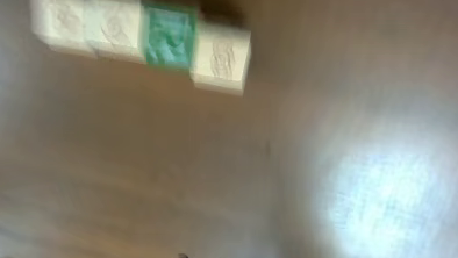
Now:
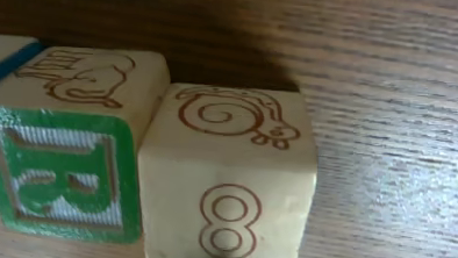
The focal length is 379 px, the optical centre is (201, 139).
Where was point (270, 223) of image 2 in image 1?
[236, 66]
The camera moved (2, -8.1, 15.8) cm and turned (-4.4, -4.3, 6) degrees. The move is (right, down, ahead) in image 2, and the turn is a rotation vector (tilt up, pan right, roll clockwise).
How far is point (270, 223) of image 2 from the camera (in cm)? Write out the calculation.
Same point in image 1: (236, 66)
Lens distortion: small
Corrected for the turn = (236, 66) rotated by (4.4, 4.3, -6) degrees = (256, 30)
Disparity in y = 30 - 223 = -193 px
Pixels from centre = 30 - 139 = -109 px
Depth = (focal length * move down - pixels from centre * move ahead) / disparity = (379 * (-8.1) - (-109) * 15.8) / (-193) = (-3069.9 - (-1722.2)) / (-193) = -1347.7 / (-193) = 7.0 cm
